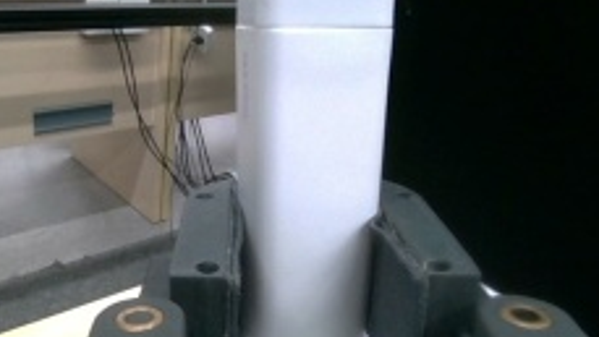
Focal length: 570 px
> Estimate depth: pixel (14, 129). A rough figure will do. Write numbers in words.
One thousand two hundred eighty-one millimetres.
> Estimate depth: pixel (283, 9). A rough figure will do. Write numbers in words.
Eighty-one millimetres.
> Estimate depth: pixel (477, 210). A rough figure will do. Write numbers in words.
One thousand one hundred seventy-eight millimetres.
